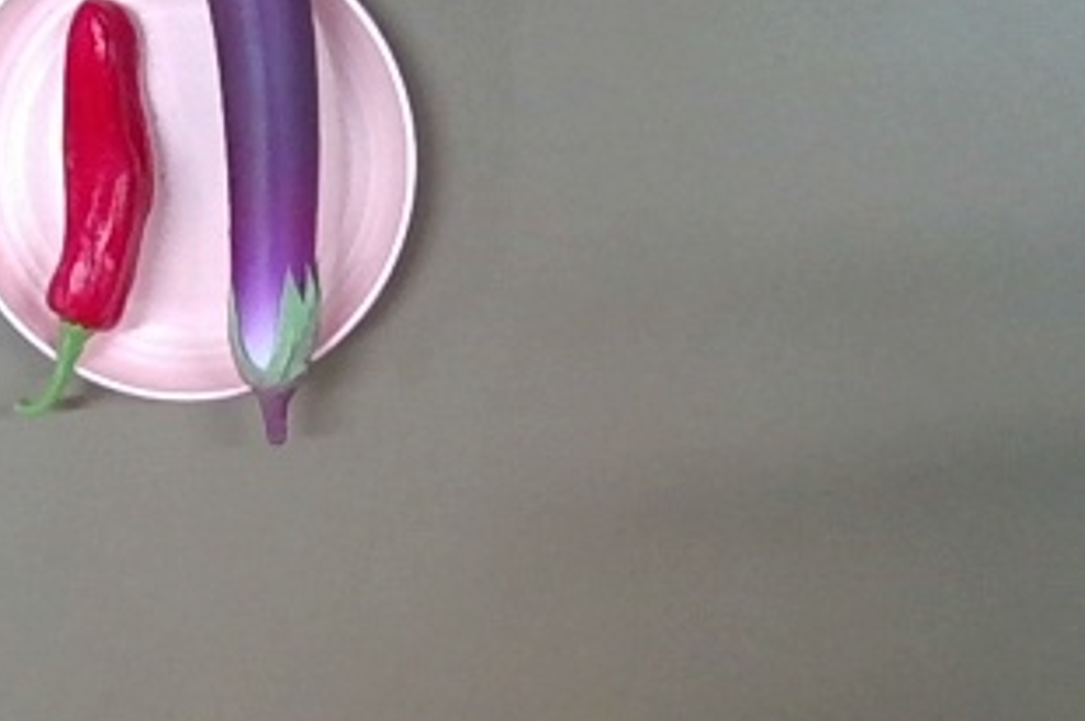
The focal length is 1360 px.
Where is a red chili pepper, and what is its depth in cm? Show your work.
Position in the image: (106, 117)
Opposite edges: (78, 355), (124, 8)
Apparent span = √((124 - 78)² + (355 - 8)²) = 350 px
Real span ≈ 14.4 cm
Distance from the camera = focal length × real span / apparent span = 1360 × 14.4 / 350 = 56.0 cm
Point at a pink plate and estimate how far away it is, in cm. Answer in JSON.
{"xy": [166, 348], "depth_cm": 60.1}
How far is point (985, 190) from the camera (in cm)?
58.2
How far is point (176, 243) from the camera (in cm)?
59.5
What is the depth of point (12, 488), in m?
0.629
